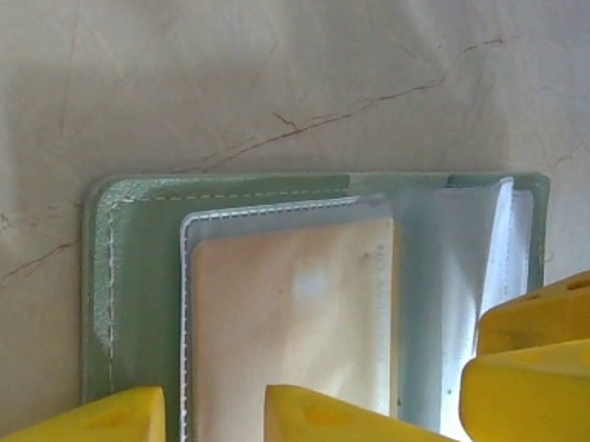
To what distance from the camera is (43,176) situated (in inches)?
3.13

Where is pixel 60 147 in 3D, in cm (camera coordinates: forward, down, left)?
(8.1, -1.0, 3.3)

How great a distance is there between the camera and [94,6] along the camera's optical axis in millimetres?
83

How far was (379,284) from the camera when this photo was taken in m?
0.140

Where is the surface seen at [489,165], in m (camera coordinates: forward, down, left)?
(0.187, -0.017, -0.056)

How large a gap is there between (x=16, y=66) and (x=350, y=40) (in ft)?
0.248

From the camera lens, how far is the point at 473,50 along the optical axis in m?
0.174

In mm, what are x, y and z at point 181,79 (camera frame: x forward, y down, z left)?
(96, -23, 19)

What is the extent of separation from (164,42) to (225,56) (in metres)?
0.013

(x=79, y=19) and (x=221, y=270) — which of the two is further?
(x=221, y=270)

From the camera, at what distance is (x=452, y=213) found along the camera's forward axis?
0.165 m

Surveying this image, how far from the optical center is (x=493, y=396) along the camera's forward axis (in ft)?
0.397

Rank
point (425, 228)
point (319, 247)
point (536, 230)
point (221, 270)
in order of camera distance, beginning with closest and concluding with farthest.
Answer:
1. point (221, 270)
2. point (319, 247)
3. point (425, 228)
4. point (536, 230)

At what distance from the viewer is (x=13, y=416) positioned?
79mm

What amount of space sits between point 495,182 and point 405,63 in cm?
5.8

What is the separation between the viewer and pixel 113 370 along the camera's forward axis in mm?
91

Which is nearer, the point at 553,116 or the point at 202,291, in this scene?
the point at 202,291

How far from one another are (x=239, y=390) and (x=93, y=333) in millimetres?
31

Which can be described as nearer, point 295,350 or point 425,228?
point 295,350

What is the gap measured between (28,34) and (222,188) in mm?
42

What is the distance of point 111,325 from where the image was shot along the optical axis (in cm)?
9.0

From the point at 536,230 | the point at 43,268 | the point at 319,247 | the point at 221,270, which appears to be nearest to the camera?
the point at 43,268

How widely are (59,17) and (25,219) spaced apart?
2.8cm
